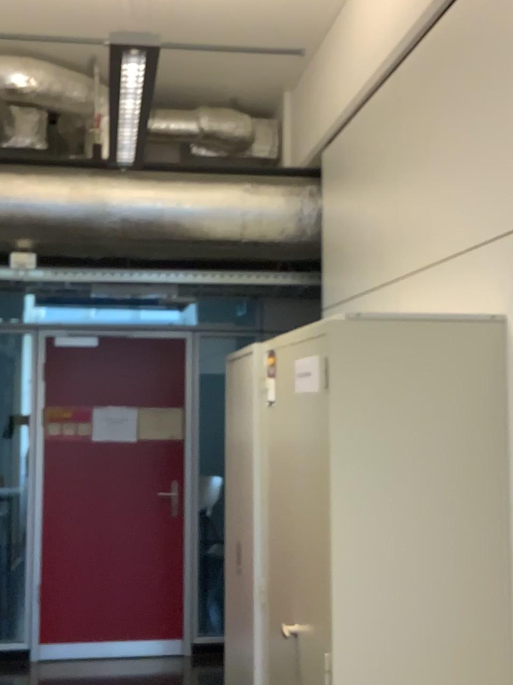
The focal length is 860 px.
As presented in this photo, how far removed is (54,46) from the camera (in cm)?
445

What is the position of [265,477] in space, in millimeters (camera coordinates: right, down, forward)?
(31, 455, 2917)

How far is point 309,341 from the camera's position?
8.99 feet

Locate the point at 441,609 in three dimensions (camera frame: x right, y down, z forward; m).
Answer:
(0.50, 0.72, 2.35)

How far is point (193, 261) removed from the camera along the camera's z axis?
4790 millimetres

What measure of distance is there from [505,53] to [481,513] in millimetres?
1275

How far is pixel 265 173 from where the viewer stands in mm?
4679

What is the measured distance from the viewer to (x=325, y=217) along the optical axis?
180 inches

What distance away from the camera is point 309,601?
2604mm

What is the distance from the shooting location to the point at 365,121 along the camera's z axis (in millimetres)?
3761

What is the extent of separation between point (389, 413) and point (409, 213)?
1.10 m

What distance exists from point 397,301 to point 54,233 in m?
2.07

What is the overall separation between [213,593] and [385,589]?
2636mm

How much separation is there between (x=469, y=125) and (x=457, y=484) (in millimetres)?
1103

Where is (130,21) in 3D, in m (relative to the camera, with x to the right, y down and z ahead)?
(-0.62, -1.58, 4.19)

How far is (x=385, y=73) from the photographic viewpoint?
3.44 m

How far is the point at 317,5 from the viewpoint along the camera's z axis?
4.06 metres

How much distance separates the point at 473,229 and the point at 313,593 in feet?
3.91
